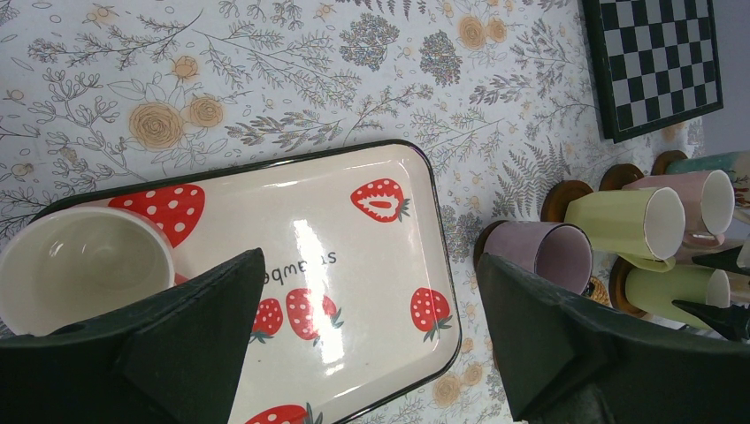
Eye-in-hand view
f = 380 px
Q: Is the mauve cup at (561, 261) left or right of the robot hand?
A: right
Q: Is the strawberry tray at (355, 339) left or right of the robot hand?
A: left
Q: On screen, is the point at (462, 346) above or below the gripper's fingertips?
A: below
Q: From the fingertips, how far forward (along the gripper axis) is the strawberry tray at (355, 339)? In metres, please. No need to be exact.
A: about 0.07 metres
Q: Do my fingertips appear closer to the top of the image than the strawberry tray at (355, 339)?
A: yes
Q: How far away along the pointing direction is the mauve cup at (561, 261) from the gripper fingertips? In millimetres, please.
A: about 158 millimetres
